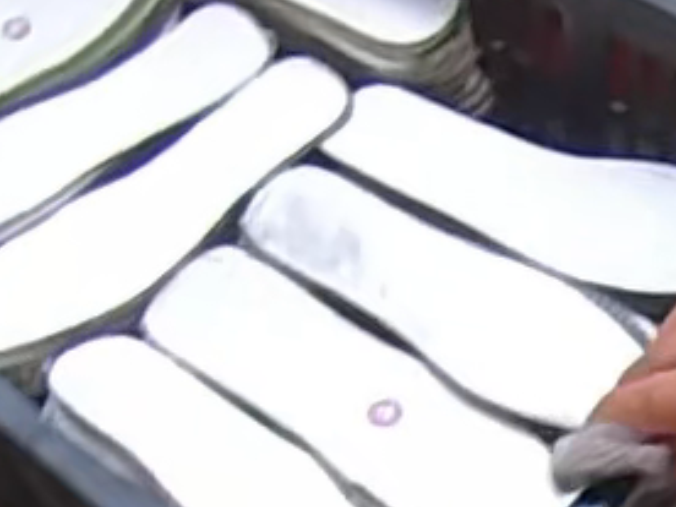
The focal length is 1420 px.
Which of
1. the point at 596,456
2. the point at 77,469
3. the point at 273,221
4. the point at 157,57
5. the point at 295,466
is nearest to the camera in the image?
the point at 596,456

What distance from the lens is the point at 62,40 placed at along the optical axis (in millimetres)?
795

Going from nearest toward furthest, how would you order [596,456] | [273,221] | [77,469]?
[596,456] → [77,469] → [273,221]

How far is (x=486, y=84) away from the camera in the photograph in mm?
779

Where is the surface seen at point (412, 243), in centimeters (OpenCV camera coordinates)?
(3.6, -0.5, 68.1)

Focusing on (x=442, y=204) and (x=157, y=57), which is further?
(x=157, y=57)

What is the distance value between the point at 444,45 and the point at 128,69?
6.67 inches

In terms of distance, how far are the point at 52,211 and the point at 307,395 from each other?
18.6 centimetres

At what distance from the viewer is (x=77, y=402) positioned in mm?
630

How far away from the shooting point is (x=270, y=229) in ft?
2.26

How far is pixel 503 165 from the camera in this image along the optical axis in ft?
2.27

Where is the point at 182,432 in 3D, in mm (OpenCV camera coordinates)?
(-68, 79, 631)

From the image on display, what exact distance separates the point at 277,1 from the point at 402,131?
11.8 cm

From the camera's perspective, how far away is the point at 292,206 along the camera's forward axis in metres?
0.69

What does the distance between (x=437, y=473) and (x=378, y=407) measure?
0.05 meters

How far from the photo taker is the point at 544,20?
72.2 centimetres

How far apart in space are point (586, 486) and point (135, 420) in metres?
0.22

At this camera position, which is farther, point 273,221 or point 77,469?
point 273,221

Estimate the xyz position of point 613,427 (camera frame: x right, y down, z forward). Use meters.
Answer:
(0.099, 0.062, 0.502)

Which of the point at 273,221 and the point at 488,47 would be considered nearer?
the point at 273,221

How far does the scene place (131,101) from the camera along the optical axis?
0.78 metres

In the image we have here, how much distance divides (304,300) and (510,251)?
0.10 meters

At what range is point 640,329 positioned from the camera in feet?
2.04
